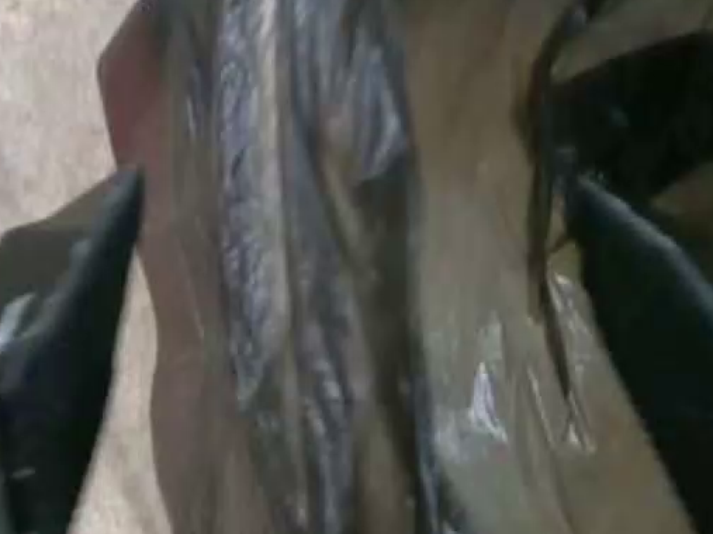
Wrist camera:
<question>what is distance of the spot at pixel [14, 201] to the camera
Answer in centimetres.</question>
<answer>28.8 centimetres, roughly.</answer>
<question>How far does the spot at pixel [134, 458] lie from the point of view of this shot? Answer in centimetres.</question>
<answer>Roughly 27.8 centimetres from the viewpoint.</answer>
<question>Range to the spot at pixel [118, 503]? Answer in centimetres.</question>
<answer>About 26.7 centimetres from the camera.</answer>
